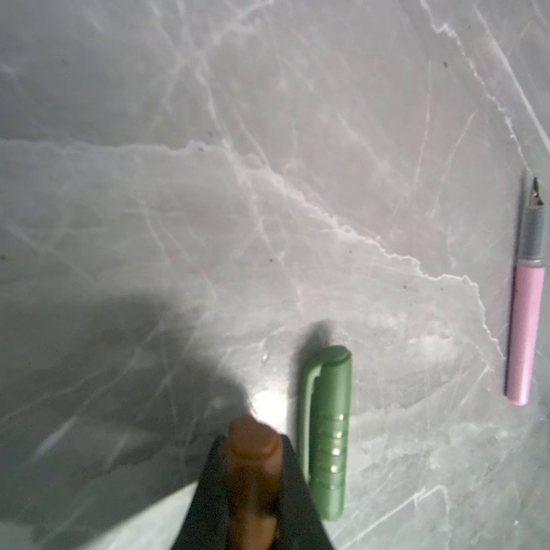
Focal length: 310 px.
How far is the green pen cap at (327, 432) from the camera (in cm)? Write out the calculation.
Physical span ≈ 1.8 cm
Edges: (296, 431), (348, 434)
Span in pixels = √((348 − 296)² + (434 − 431)²) = 52 px
Depth = focal length × physical span / span in pixels = 310 × 1.8 / 52 = 10.7 cm
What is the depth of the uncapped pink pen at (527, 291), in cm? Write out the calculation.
Physical span ≈ 11.7 cm
Edges: (515, 404), (538, 190)
Span in pixels = √((538 − 515)² + (404 − 190)²) = 215 px
Depth = focal length × physical span / span in pixels = 310 × 11.7 / 215 = 16.9 cm
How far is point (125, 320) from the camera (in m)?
0.079
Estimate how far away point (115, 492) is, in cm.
8.4
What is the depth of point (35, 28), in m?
0.063
